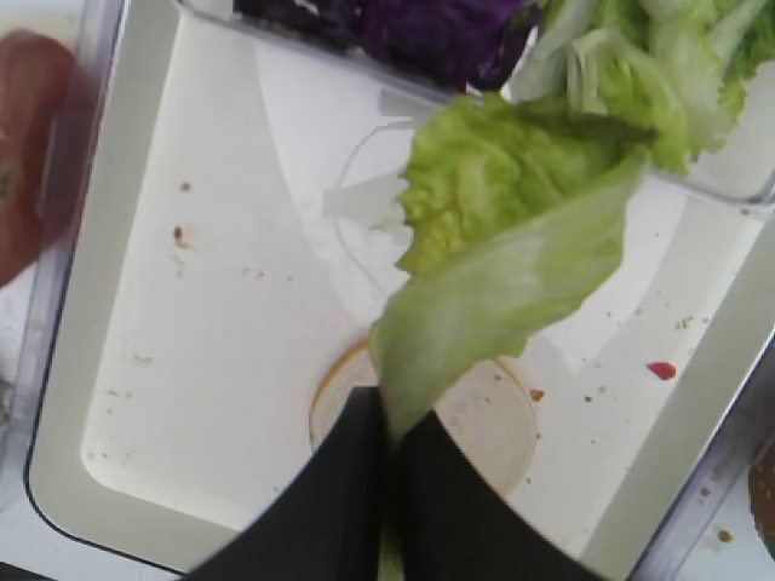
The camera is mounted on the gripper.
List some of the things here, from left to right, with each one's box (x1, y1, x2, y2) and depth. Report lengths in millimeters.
1. red tomato: [0, 31, 75, 287], 191 mm
2. clear plastic container: [0, 0, 125, 510], 205 mm
3. white tray: [28, 0, 775, 579], 246 mm
4. clear plastic container: [174, 0, 775, 215], 221 mm
5. purple cabbage: [235, 0, 538, 91], 189 mm
6. round beige slice: [310, 341, 538, 496], 240 mm
7. clear plastic container: [635, 347, 775, 581], 264 mm

